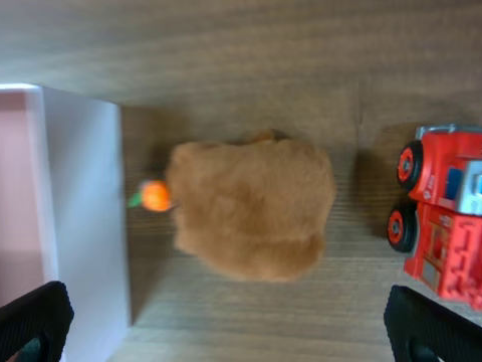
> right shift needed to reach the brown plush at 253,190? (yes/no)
Yes.
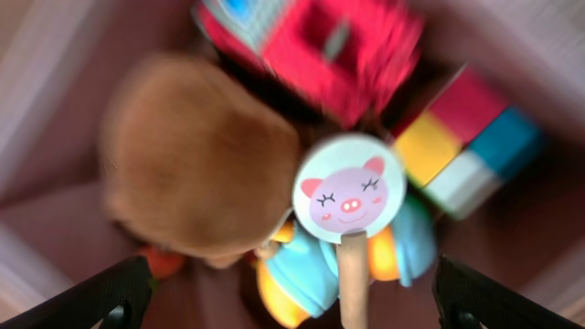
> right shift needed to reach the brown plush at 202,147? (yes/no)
No.
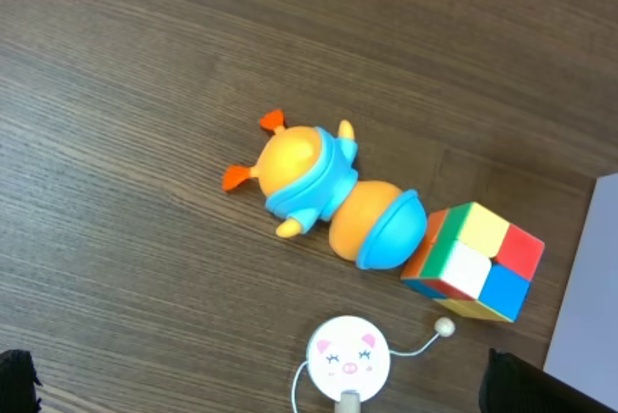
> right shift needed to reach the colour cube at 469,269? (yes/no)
Yes.
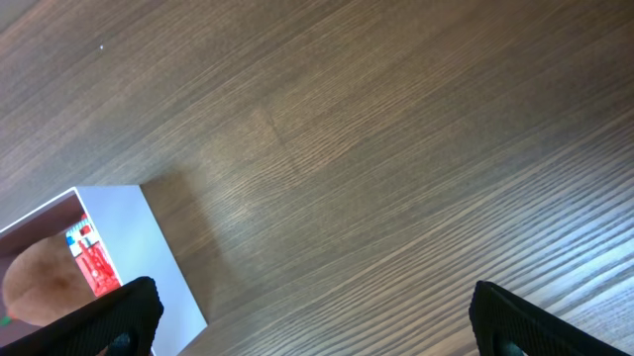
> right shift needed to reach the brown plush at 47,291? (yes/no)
No.
